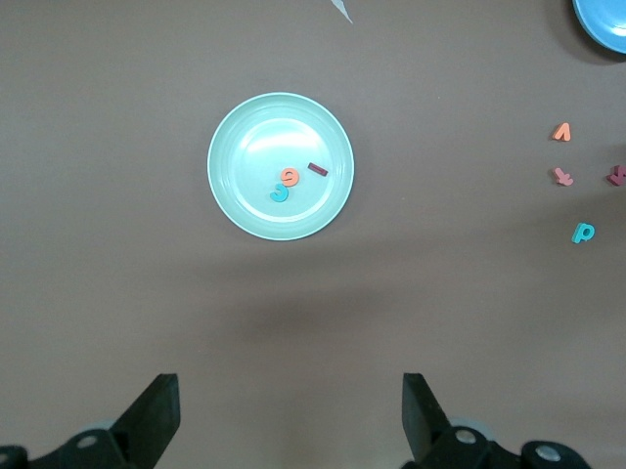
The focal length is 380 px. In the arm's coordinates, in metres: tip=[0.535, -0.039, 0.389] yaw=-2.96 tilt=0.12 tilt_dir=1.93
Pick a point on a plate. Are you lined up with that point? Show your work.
Plate: pixel (277, 132)
Going straight down, the gripper lands at: (302, 228)
Offset right in the picture ≈ -0.033 m
Offset up in the picture ≈ 0.132 m
Picture right, in the arm's axes = (cos(yaw), sin(yaw)) = (cos(-2.96), sin(-2.96)) = (-0.984, -0.181)
Picture up, in the arm's axes = (-sin(yaw), cos(yaw)) = (0.181, -0.984)
Move = offset right × picture right + offset up × picture up = -0.033 × (-0.984, -0.181) + 0.132 × (0.181, -0.984) = (0.056, -0.124) m
New position = tip + move = (0.535, -0.039) + (0.056, -0.124) = (0.591, -0.163) m
Length of the move = √(0.056² + (-0.124)²) = 0.136 m
Lined up (within 0.02 m)? 0.136 ≥ 0.02, so no
